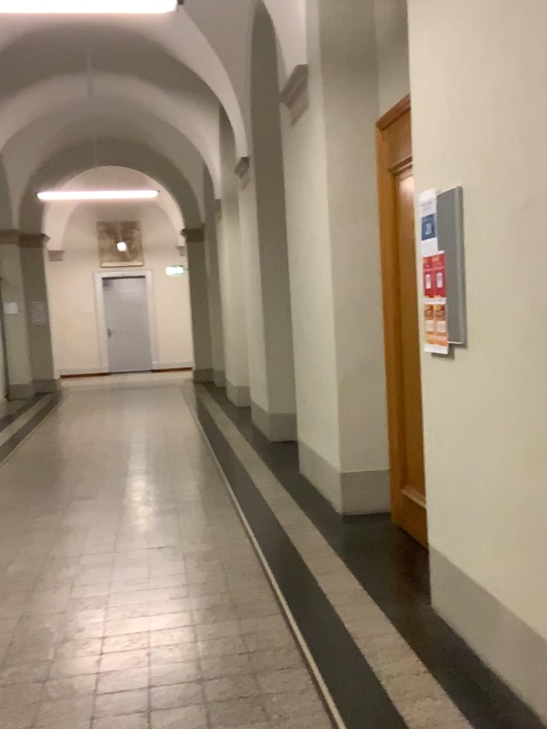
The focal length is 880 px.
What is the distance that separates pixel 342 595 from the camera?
4183mm

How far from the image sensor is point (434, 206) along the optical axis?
3557mm

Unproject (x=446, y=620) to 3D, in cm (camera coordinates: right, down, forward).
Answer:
(75, 110, 372)

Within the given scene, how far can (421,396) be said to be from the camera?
4.04 meters

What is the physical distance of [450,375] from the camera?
11.7ft

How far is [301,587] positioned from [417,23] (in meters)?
2.68

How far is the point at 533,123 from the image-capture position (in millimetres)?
2631

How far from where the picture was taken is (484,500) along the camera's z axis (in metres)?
3.24

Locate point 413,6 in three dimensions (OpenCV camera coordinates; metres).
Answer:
(0.60, -1.52, 3.74)

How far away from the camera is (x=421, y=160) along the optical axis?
3.68m

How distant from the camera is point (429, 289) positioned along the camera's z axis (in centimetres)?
367

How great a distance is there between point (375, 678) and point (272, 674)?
15.7 inches

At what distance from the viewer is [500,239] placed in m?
2.94

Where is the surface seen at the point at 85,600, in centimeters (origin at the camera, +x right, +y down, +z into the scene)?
(-92, 116, 433)
